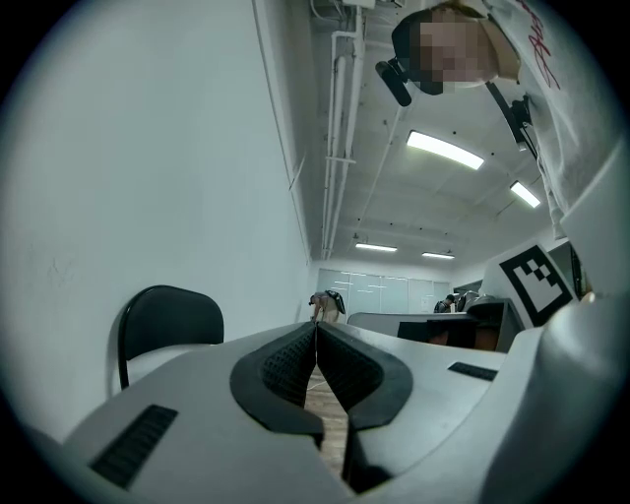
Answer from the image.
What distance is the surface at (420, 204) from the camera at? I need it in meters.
The depth is 2.47 m.
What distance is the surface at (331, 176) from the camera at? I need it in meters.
It's about 1.77 m away.
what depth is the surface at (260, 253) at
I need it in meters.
Around 0.94 m.
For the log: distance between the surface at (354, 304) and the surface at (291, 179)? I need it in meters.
Close to 3.47 m.
